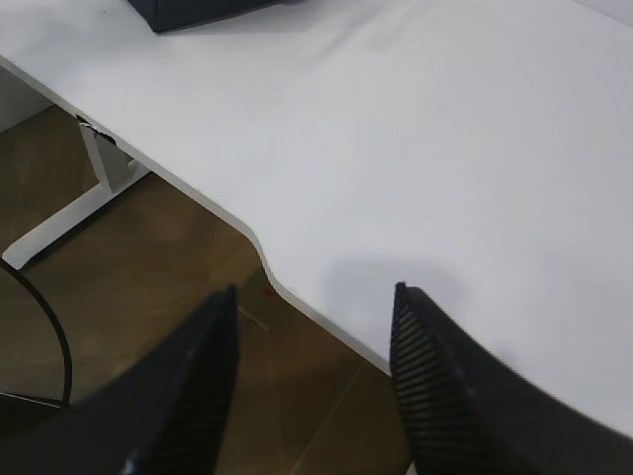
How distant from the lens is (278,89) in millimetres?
470

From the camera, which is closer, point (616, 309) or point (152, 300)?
point (616, 309)

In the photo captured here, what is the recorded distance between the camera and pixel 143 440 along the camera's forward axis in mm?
62

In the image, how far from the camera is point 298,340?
3.866 feet

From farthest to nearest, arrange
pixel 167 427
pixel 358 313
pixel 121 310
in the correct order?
1. pixel 121 310
2. pixel 358 313
3. pixel 167 427

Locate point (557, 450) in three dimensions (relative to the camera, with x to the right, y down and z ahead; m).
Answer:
(0.029, 0.028, 0.059)

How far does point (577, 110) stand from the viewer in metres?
0.507

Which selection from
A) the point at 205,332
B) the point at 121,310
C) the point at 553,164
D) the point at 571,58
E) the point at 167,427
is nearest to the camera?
the point at 167,427

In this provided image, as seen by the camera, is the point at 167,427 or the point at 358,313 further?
the point at 358,313

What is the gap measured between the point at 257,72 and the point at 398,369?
1.361ft

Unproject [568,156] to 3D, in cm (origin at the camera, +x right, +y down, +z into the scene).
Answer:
(23.5, -5.9, 46.2)

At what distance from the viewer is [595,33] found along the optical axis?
23.79 inches

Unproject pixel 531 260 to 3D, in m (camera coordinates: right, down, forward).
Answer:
(0.167, 0.032, 0.383)

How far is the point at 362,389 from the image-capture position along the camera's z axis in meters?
1.126

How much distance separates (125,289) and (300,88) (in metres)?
0.945

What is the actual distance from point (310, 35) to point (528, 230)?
0.305 metres

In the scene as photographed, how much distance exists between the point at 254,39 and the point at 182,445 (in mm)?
494

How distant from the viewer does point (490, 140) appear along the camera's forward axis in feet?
1.519

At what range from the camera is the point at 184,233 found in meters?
1.357

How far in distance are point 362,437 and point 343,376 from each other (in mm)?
137

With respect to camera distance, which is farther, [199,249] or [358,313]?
[199,249]

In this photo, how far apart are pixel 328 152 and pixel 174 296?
3.046 feet

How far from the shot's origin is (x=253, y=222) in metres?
0.374
